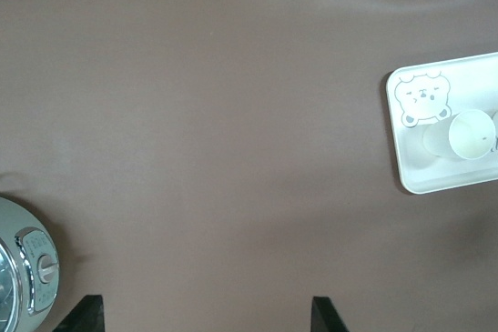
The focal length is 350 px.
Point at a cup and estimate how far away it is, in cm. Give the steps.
Pixel: (464, 136)
Endpoints: (459, 113), (459, 157)
Span in pixels = 157 − 113 = 44 px
Real span ≈ 7.0 cm
Distance from the camera = focal length × real span / span in pixels = 350 × 7.0 / 44 = 55.7 cm
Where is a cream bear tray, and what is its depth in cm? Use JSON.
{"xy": [425, 94], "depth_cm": 61.3}
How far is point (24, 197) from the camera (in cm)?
57.7
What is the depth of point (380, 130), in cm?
61.2
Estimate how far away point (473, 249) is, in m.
0.63
